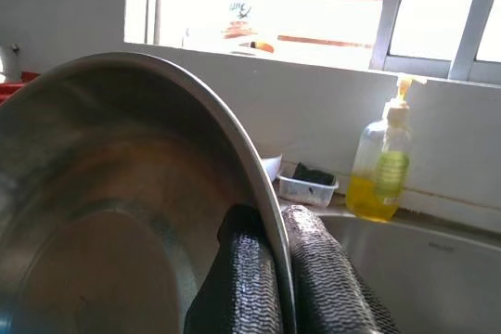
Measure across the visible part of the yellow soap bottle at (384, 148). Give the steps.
Real size ≈ 19.5 cm
Edge pixels: (367, 218), (403, 74)
Size in pixels = √((403 - 367)² + (218 - 74)²) = 148 px
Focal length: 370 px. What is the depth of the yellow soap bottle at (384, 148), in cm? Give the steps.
Depth = focal length · real size / size in pixels = 370 · 19.5 / 148 = 48.8 cm
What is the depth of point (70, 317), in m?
0.152
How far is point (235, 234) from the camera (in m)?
0.076
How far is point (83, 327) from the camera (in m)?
0.147
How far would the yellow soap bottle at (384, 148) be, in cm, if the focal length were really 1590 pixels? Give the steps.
Depth = focal length · real size / size in pixels = 1590 · 19.5 / 148 = 209.5 cm
